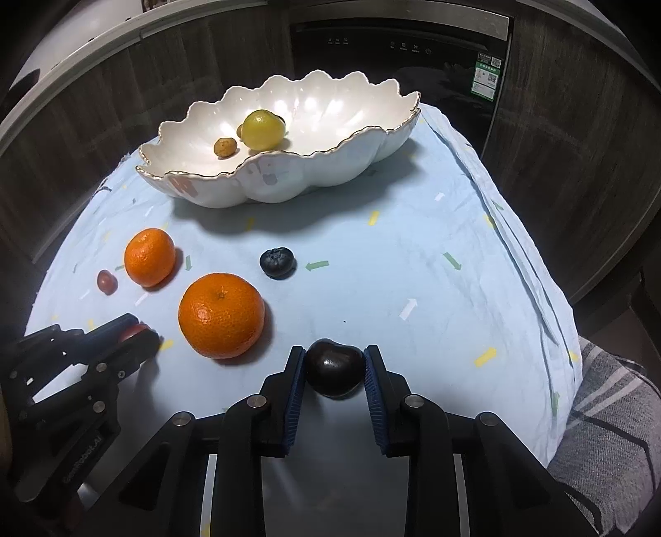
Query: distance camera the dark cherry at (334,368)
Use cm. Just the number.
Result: 10.6
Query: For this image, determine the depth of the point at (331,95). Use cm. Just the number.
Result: 26.9
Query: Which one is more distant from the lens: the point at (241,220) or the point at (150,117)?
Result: point at (150,117)
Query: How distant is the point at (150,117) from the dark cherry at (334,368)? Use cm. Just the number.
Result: 74.0
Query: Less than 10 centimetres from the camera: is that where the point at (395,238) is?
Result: nope
